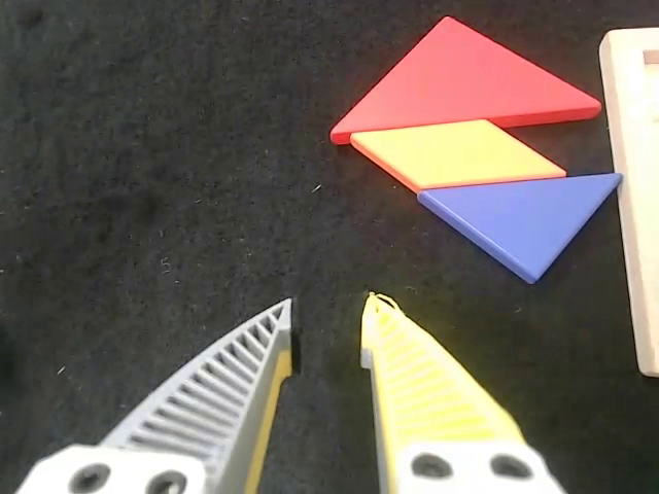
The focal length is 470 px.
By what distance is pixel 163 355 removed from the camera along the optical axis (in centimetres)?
16.2

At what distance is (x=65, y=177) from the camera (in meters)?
0.19

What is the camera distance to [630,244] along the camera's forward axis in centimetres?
14.9

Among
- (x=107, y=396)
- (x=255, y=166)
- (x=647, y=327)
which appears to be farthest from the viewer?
(x=255, y=166)

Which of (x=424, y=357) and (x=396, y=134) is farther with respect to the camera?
(x=396, y=134)

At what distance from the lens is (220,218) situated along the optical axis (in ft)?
0.57

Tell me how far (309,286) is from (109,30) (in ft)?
0.50

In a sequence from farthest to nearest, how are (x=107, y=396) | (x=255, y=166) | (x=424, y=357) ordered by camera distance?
(x=255, y=166), (x=107, y=396), (x=424, y=357)

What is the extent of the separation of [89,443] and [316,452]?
0.08 meters

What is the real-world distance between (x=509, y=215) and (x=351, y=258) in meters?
0.05

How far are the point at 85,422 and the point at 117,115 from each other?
0.12 meters

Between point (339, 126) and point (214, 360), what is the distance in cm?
10.1

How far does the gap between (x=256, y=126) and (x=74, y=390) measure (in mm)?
116

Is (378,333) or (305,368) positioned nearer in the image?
(378,333)

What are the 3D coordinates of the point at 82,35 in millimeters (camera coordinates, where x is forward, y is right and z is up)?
(214, -107, 94)

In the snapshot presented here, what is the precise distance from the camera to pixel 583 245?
0.15 meters

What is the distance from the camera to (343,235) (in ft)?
0.55

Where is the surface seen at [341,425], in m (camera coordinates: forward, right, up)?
(0.147, 0.007, -0.058)

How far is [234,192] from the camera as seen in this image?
17.8 cm

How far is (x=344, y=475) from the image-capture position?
0.466 ft

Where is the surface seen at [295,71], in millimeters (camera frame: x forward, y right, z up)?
(192, -10, 69)

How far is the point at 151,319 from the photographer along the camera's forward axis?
16.6 centimetres

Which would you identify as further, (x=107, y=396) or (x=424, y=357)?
(x=107, y=396)
